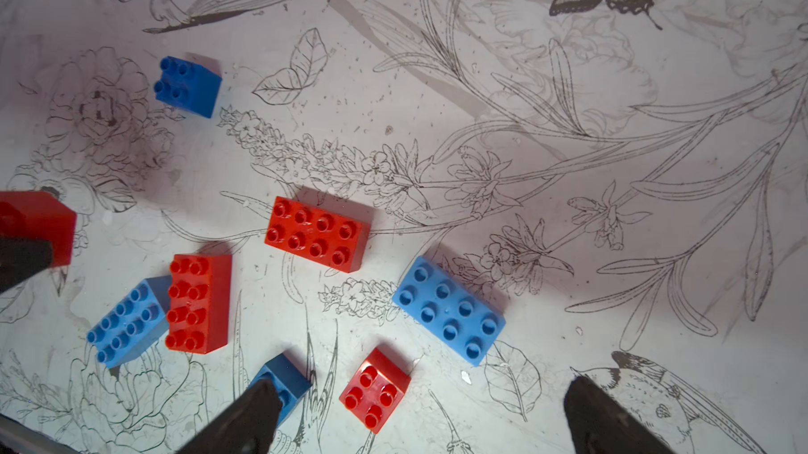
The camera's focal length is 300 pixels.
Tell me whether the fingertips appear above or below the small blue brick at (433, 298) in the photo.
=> The fingertips appear below the small blue brick at (433, 298) in the photo.
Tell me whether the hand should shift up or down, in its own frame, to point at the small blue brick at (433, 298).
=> Shift down.
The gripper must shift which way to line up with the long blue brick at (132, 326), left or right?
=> The answer is left.
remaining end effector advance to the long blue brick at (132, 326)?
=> 10.0 cm along the approach axis.
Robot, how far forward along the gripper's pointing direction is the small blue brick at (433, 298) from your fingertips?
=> The small blue brick at (433, 298): 8.3 cm.
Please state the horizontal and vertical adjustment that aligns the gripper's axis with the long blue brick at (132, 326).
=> Shift 21.2 cm left and 7.1 cm down.
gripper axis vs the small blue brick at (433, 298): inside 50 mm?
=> Yes
